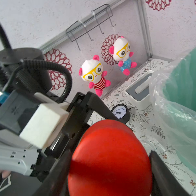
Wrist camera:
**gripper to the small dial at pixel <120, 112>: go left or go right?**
right

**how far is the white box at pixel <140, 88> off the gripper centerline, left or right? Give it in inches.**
right 5.1 inches

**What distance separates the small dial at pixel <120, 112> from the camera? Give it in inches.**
roughly 20.0 inches

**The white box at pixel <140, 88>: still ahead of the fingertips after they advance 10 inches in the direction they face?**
yes

